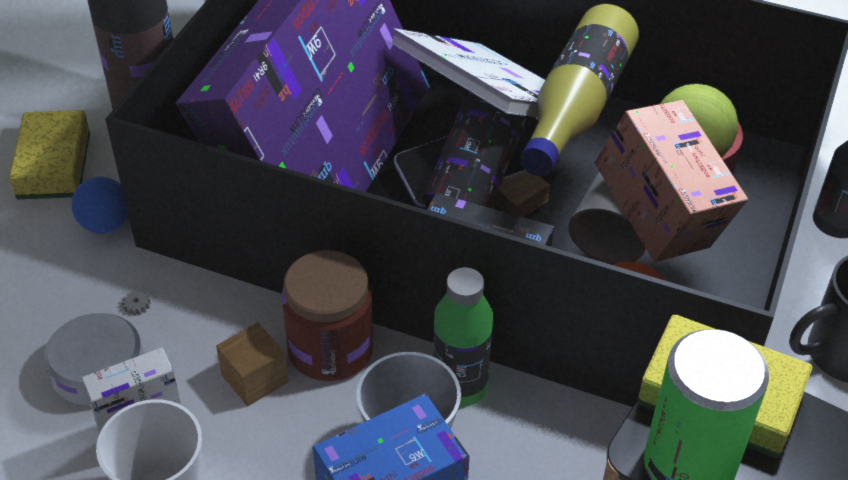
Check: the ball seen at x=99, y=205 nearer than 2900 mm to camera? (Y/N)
Y
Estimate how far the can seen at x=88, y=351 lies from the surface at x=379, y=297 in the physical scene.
about 264 mm
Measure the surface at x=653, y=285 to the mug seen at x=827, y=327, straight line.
about 218 mm
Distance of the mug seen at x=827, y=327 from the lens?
about 1127 mm
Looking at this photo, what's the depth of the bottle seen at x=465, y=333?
about 1052 mm
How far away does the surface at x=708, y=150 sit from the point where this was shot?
about 1089 mm
